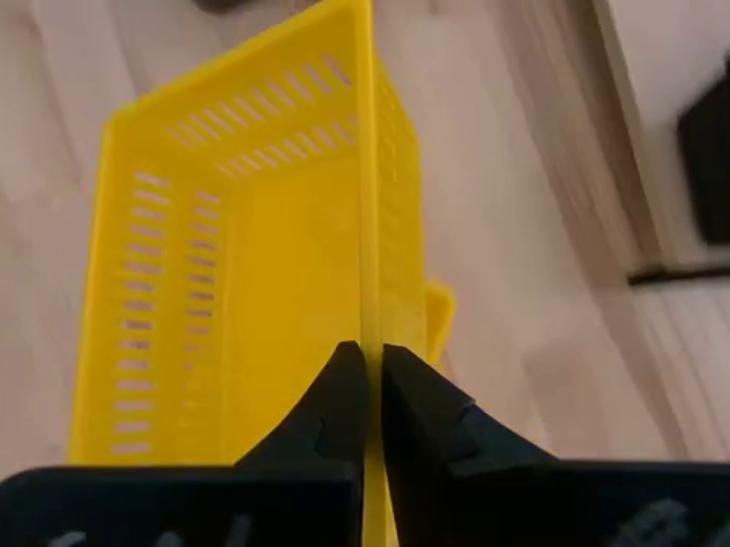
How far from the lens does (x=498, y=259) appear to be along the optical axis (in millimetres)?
342

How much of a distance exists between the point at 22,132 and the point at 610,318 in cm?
40.7

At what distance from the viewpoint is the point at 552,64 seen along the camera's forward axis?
0.37 m

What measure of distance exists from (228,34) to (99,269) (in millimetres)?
230

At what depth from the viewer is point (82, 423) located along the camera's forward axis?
0.15 metres

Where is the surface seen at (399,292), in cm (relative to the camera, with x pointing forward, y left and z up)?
(12.9, -0.9, -0.5)

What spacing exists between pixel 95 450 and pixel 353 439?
124 mm

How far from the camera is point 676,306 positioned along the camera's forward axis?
0.36 meters

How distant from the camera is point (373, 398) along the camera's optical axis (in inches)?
3.70

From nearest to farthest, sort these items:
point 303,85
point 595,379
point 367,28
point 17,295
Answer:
1. point 367,28
2. point 303,85
3. point 17,295
4. point 595,379

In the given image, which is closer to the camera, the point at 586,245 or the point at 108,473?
the point at 108,473

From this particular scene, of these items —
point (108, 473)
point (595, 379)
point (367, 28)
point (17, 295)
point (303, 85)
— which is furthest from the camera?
point (595, 379)

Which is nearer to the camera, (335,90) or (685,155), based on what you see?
(335,90)

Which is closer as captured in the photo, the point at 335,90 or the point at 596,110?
the point at 335,90

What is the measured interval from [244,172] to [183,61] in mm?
169

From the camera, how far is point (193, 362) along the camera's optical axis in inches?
7.28

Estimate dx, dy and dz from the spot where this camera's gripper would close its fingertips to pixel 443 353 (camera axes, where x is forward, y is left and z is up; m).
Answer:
(0.217, -0.048, -0.033)

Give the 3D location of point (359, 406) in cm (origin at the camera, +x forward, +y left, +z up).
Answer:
(7.4, 0.1, -2.0)

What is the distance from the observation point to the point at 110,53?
1.015 ft

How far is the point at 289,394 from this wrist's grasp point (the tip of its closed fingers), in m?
0.08

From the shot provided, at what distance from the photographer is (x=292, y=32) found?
145 mm

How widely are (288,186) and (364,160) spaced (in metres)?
0.09

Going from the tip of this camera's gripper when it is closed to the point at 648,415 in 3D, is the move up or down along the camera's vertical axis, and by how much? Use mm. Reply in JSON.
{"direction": "down", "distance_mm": 78}

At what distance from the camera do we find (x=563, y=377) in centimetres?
34.0

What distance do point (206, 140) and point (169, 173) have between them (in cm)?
2.0

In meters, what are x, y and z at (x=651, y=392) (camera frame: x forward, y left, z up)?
(0.351, -0.195, -0.082)

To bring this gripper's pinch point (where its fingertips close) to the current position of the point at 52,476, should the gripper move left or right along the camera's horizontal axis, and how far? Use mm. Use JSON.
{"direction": "left", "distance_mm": 24}
